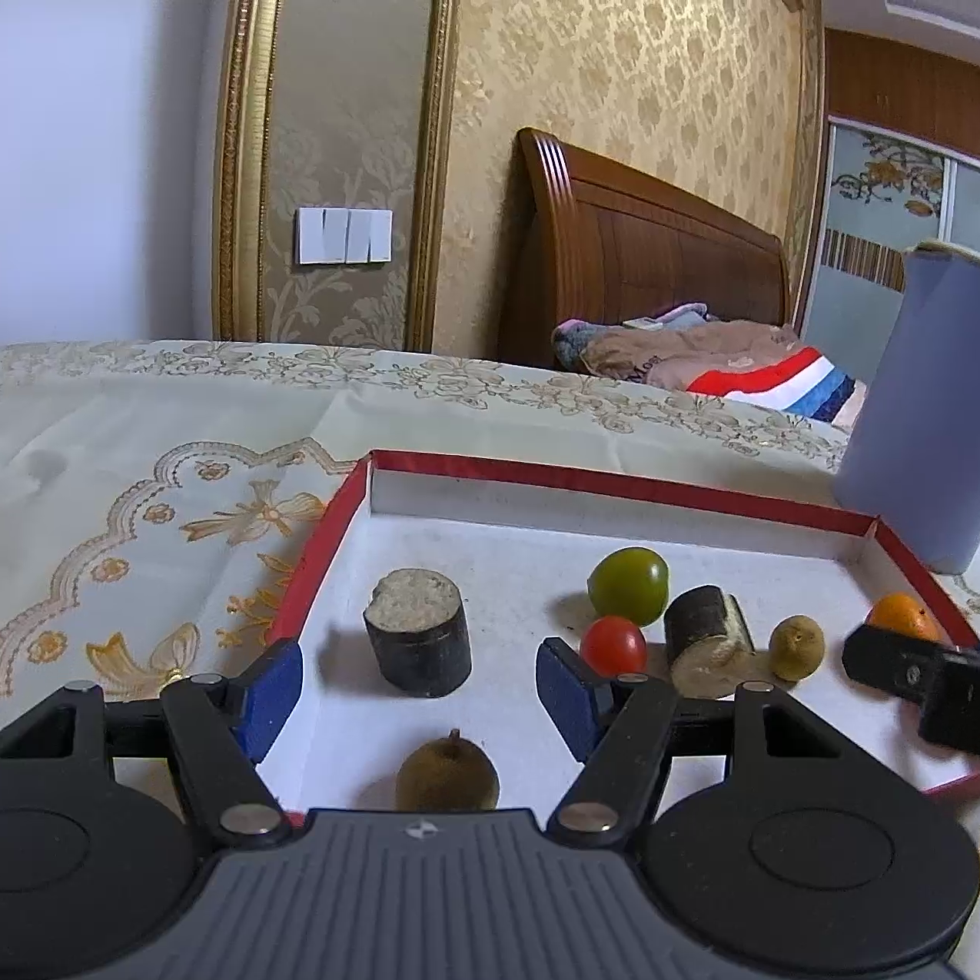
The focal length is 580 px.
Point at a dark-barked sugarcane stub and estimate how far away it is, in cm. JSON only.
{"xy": [417, 635], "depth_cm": 18.0}
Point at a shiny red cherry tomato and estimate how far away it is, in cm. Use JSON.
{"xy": [612, 646], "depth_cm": 19.8}
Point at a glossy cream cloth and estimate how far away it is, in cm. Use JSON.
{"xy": [64, 491], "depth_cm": 29.0}
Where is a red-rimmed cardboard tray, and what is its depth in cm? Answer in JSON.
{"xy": [619, 480], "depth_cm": 28.5}
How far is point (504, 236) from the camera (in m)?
1.106
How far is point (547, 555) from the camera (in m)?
0.276
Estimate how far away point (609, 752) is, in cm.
7.4
